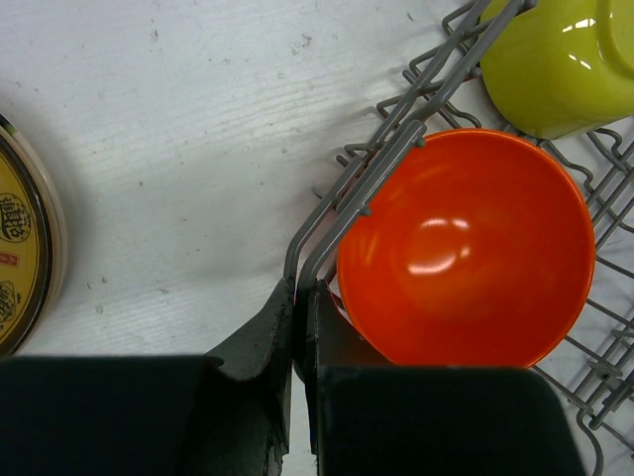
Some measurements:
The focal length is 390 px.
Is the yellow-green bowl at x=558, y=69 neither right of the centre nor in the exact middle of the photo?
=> no
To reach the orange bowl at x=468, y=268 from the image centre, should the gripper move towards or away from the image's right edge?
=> towards
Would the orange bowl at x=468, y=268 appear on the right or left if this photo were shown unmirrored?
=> right
